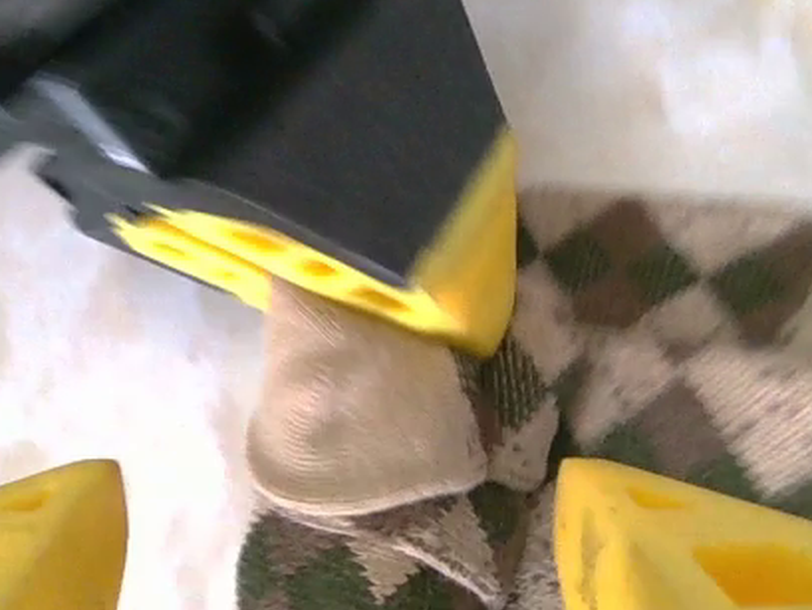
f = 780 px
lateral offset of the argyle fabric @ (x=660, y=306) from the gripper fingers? 0.063 m right
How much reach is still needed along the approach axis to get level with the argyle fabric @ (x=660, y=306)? 0.060 m
